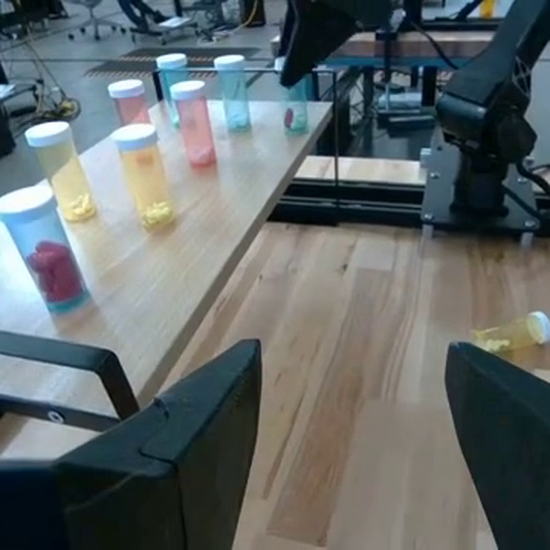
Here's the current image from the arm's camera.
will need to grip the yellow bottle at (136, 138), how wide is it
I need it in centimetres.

I'd put it at 2.4 cm.

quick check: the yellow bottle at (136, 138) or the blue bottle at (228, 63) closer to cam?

The yellow bottle, by the look of it.

